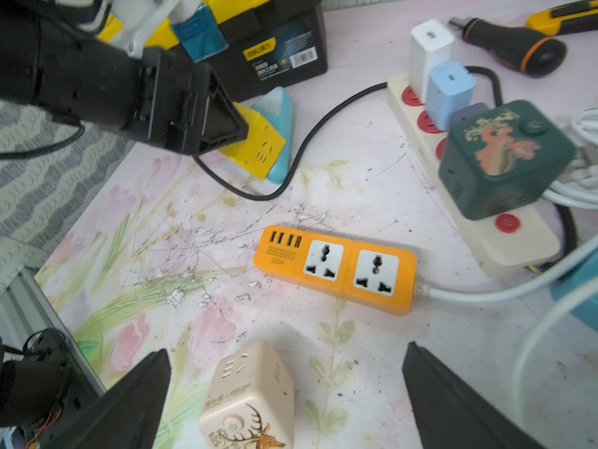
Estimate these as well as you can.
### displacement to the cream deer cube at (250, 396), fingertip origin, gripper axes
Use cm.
left 2.4 cm, down 9.2 cm, forward 4.3 cm

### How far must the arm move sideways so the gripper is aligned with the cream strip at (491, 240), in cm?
right 16.8 cm

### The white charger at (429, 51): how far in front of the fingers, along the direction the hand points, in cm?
about 22.1 cm

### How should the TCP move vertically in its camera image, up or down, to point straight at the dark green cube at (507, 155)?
up

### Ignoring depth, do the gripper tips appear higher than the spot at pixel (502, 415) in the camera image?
yes

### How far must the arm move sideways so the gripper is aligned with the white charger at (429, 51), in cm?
right 13.7 cm

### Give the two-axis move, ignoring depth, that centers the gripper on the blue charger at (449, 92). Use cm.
right 15.0 cm, up 8.2 cm

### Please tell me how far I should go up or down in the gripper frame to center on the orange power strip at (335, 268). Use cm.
down 5.9 cm

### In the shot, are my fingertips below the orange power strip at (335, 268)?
yes

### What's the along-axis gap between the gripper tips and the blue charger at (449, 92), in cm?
about 19.3 cm

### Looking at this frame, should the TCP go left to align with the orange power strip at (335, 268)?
no

